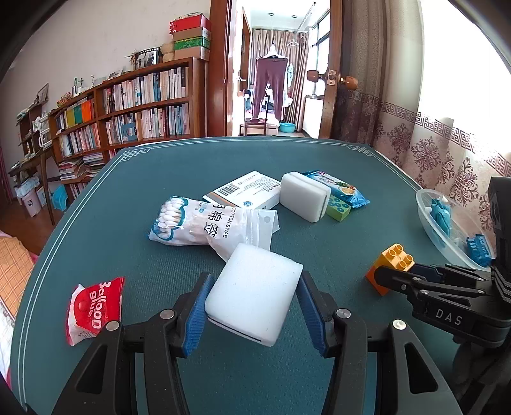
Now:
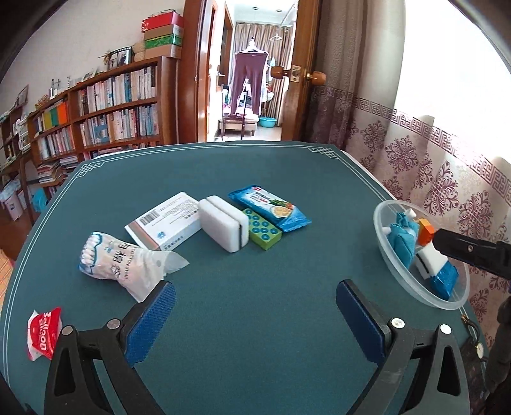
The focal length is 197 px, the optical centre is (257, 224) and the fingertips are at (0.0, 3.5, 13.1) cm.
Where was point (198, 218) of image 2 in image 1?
[278, 192]
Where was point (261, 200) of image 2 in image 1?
[328, 182]
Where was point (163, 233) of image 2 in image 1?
[249, 202]
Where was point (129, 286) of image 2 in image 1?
[227, 246]
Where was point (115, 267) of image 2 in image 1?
[211, 226]
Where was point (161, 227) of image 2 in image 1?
[245, 197]
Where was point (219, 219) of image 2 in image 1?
[308, 188]
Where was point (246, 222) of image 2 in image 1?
[329, 193]
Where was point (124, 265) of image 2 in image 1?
[224, 223]
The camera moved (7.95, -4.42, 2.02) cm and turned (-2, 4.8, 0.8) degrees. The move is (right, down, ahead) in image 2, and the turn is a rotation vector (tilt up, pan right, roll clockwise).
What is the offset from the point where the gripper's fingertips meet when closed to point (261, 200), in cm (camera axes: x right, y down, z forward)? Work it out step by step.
In image 1: (328, 182)
Lens distortion: too large to triangulate
Depth by eye ~ 27.1 cm
Right of the camera = (x - centre x) * depth / focal length = (261 - 257) * 27.1 / 197 = 0.6 cm
Down from the camera = (y - centre y) * depth / focal length = (200 - 224) * 27.1 / 197 = -3.3 cm
From the fingertips = (right, down, depth) - fingertips = (0.6, -3.3, 27.1) - (0.0, 3.5, 13.1) = (0.6, -6.8, 14.0) cm
Between the fingers? no
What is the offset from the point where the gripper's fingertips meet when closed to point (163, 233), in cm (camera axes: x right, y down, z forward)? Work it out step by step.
In image 1: (249, 202)
Lens distortion: too large to triangulate
Depth by eye ~ 21.1 cm
Right of the camera ~ -10.8 cm
Down from the camera ~ 1.0 cm
From the fingertips = (right, down, depth) - fingertips = (-10.8, 1.0, 21.1) - (0.0, 3.5, 13.1) = (-10.8, -2.5, 8.0) cm
Between the fingers? no
